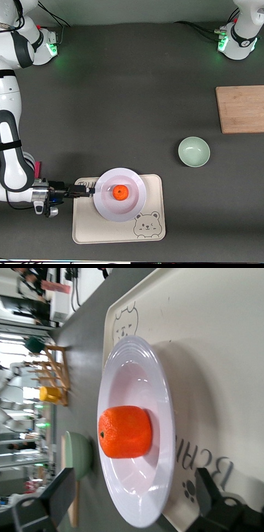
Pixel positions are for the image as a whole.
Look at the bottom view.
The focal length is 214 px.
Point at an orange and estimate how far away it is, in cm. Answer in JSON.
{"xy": [125, 432], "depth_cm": 23.3}
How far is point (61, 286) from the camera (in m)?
1.012
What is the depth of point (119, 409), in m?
0.247
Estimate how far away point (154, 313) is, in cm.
25.6
